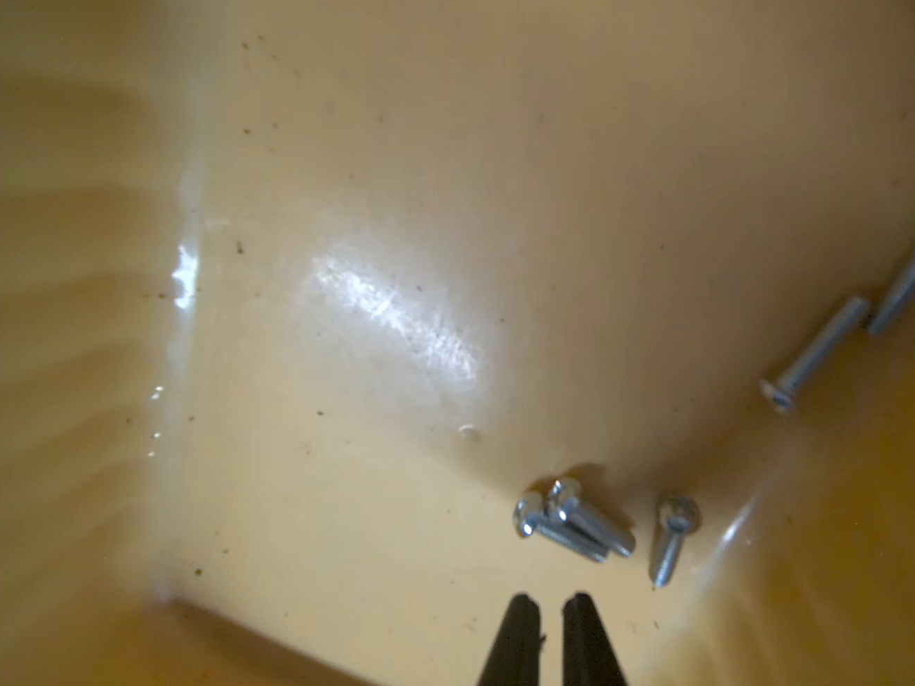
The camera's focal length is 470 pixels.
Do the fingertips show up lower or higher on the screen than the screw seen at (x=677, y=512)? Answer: lower
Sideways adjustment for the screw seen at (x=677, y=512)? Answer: 0.034 m right
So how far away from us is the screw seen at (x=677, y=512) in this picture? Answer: 0.108 m
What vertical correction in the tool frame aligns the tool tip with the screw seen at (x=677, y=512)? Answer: 0.010 m up
